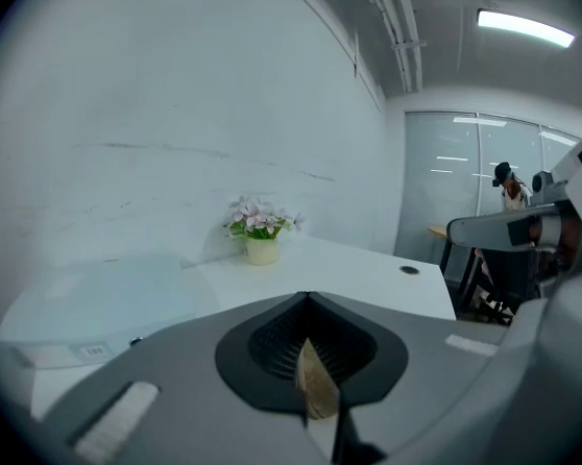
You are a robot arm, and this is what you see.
1. Along the viewing direction, how far away is pixel 438,279?
A. 663 mm
B. 1270 mm
C. 346 mm
D. 181 mm
C.
2. What's the depth to pixel 318,236?
A. 448 mm
B. 873 mm
C. 230 mm
B.
3. Pixel 429,140 closer than 710 mm to the lens?
A. No
B. Yes
A.
4. Taking depth into account, what's the distance between pixel 269,283 and pixel 263,294?
A. 47 mm
B. 68 mm
A.
